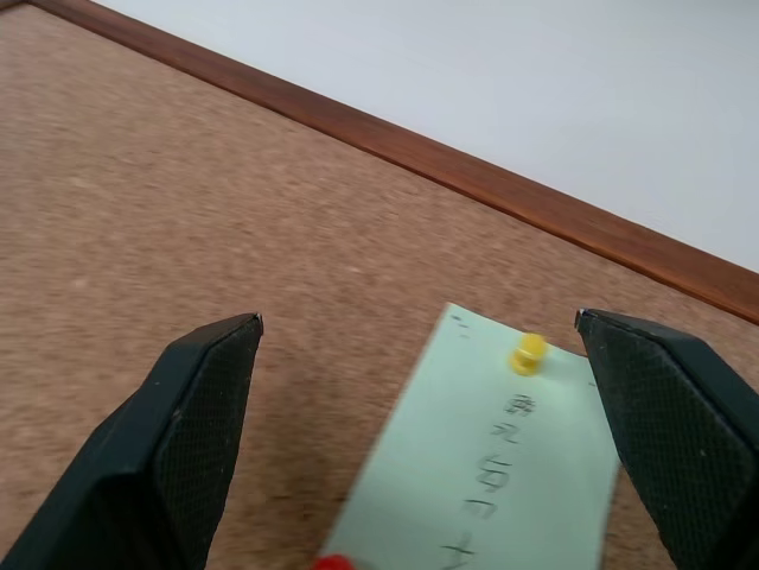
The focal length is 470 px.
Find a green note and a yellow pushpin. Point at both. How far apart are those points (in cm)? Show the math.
Green note: at (498, 469), depth ~ 10.3 cm
Yellow pushpin: at (528, 354), depth ~ 11.1 cm
Gap in the image plane ~ 2.6 cm
Depth gap = 11.1 - 10.3 = 0.8 cm
Distance = sqrt(gap in the image plane**2 + depth gap**2) = sqrt(2.6**2 + 0.8**2) = 2.7 cm
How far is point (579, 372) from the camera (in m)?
0.117
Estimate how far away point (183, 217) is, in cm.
14.6
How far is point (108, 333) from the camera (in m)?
0.121
